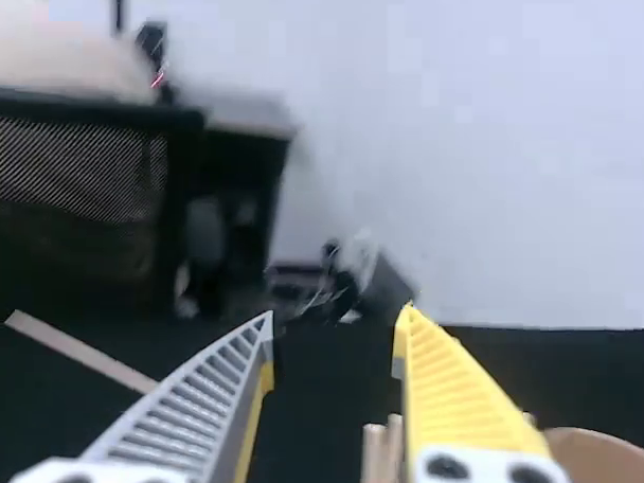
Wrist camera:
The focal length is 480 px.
How far does the camera sit from the point at (324, 326)? Answer in millimetres.
The point at (324, 326) sits about 535 mm away.
Give the range difference of the point at (276, 20) relative to the point at (24, 332). Answer in millimetres.
730 mm, approximately.
closer one? the point at (132, 387) / the point at (350, 376)
the point at (132, 387)
The point at (137, 376) or the point at (293, 347), which one's closer?
The nearer one is the point at (137, 376).
